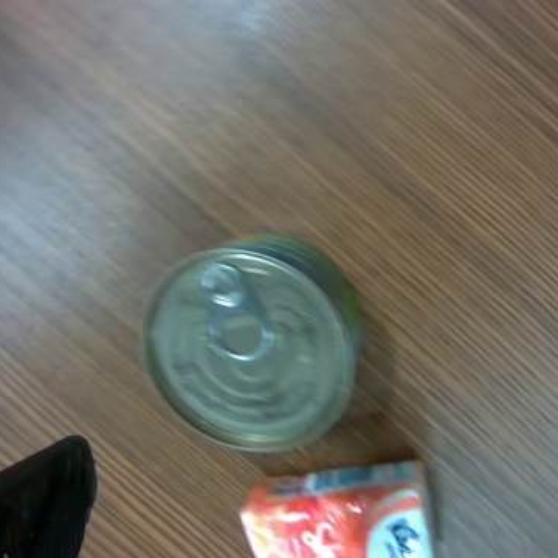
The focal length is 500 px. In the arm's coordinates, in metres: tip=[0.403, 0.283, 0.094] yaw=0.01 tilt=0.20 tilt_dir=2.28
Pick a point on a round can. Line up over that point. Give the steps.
Round can: pixel (253, 320)
Spot straight below the gripper: (373, 296)
Error right in the picture ≈ -0.039 m
Error up in the picture ≈ -0.003 m
Picture right, in the arm's axes = (cos(yaw), sin(yaw)) = (cos(0.01), sin(0.01)) = (1.000, 0.010)
Picture up, in the arm's axes = (-sin(yaw), cos(yaw)) = (-0.010, 1.000)
Move = error right × picture right + error up × picture up = -0.039 × (1.000, 0.010) + (-0.003) × (-0.010, 1.000) = (-0.039, -0.003) m
Target = tip + move = (0.403, 0.283) + (-0.039, -0.003) = (0.364, 0.280) m
Length of the move = √((-0.039)² + (-0.003)²) = 0.039 m
Lined up to begin with (within 0.02 m)? 0.039 ≥ 0.02, so no
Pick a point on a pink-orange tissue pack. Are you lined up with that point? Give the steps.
Pink-orange tissue pack: pixel (346, 512)
Spot straight below the gripper: (373, 296)
Error right in the picture ≈ -0.006 m
Error up in the picture ≈ -0.077 m
Picture right, in the arm's axes = (cos(yaw), sin(yaw)) = (cos(0.01), sin(0.01)) = (1.000, 0.010)
Picture up, in the arm's axes = (-sin(yaw), cos(yaw)) = (-0.010, 1.000)
Move = error right × picture right + error up × picture up = -0.006 × (1.000, 0.010) + (-0.077) × (-0.010, 1.000) = (-0.005, -0.077) m
Target = tip + move = (0.403, 0.283) + (-0.005, -0.077) = (0.398, 0.206) m
Length of the move = √((-0.005)² + (-0.077)²) = 0.077 m
Lined up (within 0.02 m)? 0.077 ≥ 0.02, so no
